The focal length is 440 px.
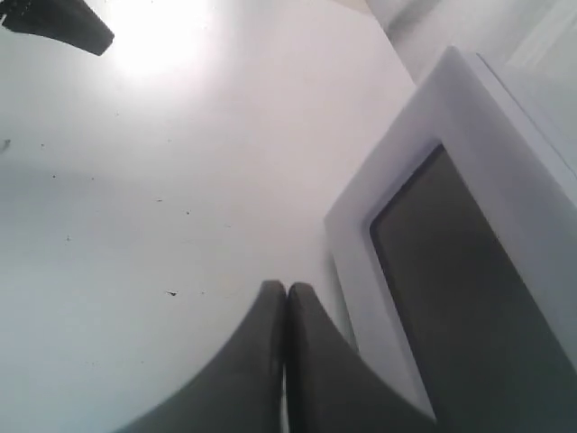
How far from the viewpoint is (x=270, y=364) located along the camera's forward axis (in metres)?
0.08

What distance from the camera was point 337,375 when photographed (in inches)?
2.94

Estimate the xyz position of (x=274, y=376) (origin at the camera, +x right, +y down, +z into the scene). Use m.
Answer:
(-0.002, 0.030, 0.075)

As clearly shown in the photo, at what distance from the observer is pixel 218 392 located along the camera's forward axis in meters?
0.07

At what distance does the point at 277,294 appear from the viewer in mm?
107

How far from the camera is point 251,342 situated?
85 mm

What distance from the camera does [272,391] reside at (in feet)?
0.23

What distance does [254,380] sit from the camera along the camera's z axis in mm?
72

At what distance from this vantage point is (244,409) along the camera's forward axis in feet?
0.21

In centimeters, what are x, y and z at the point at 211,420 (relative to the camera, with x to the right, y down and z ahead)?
(-1.0, 2.9, 6.0)

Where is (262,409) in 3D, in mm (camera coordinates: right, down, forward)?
(-3, 30, 63)

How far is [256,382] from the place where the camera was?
0.07 m
